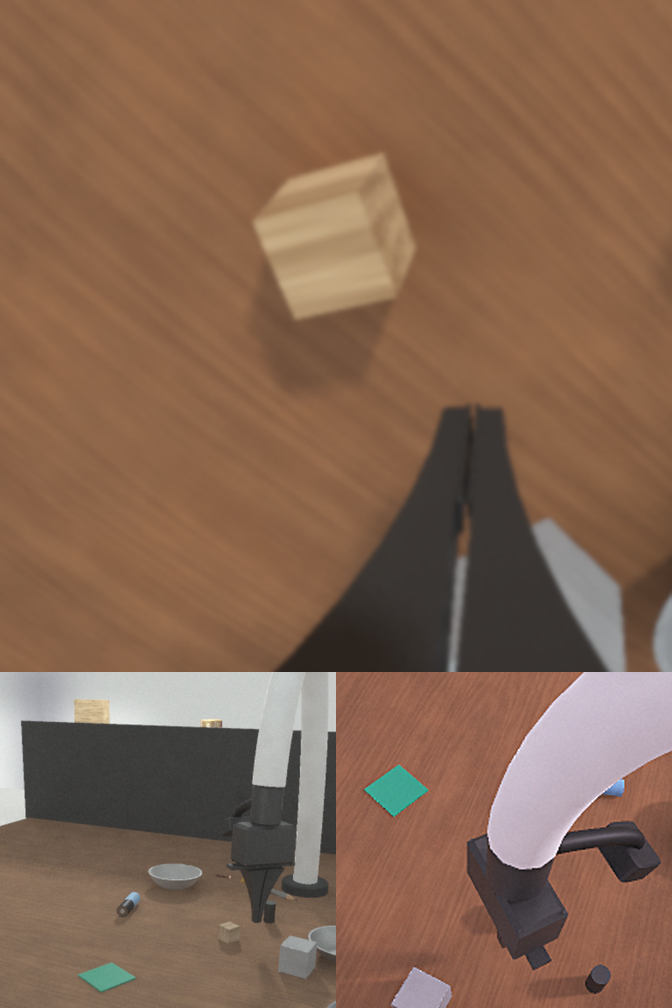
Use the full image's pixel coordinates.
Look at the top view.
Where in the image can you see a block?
(338, 238)

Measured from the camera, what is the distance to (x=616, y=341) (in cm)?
16.4

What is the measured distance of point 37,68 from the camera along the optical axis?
0.543ft

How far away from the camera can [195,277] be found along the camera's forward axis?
0.607 feet

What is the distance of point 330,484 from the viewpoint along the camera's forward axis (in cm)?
21.2

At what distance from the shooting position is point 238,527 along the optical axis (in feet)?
0.767

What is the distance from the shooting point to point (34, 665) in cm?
34.5
